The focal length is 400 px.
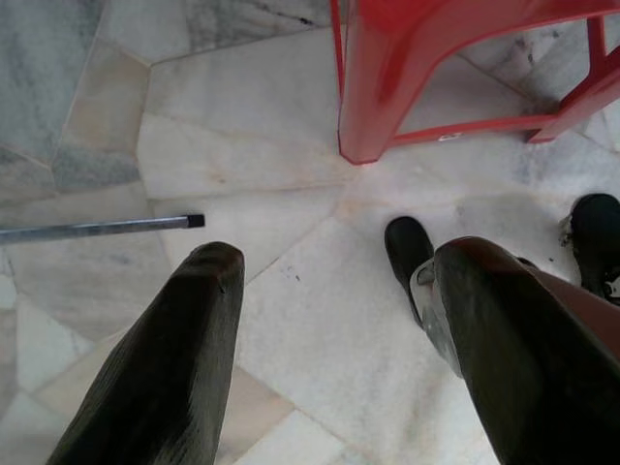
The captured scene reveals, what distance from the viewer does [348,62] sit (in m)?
0.347

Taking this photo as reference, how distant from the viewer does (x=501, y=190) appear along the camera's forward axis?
63.1cm

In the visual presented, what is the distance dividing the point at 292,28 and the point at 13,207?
606mm

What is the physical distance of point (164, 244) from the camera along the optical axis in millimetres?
695

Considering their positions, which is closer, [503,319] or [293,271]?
[503,319]

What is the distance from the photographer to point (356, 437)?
0.682 metres

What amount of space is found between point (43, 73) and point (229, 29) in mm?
352

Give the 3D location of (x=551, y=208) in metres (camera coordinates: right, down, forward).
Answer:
(0.377, -0.042, 0.626)

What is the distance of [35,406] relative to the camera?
0.767 meters

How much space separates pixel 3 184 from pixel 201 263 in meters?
0.861

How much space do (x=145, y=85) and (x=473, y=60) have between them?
54.5 cm

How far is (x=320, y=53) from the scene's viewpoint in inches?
25.01

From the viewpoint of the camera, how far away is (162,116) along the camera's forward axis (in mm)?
678

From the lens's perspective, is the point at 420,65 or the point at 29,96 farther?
the point at 29,96

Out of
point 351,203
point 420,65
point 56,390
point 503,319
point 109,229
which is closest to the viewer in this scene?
point 503,319

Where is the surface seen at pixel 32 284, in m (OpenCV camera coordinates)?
(-0.532, 0.093, 0.741)

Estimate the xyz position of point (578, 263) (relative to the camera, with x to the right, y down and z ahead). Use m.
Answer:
(0.421, 0.046, 0.628)

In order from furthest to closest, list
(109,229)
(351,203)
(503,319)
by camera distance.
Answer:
(351,203) > (109,229) > (503,319)

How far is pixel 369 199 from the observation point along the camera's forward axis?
649 millimetres

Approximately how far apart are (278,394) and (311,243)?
0.273 metres

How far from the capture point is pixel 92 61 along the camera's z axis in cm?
68.9

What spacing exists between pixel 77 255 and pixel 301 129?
47.0 centimetres

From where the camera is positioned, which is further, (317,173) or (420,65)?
(317,173)
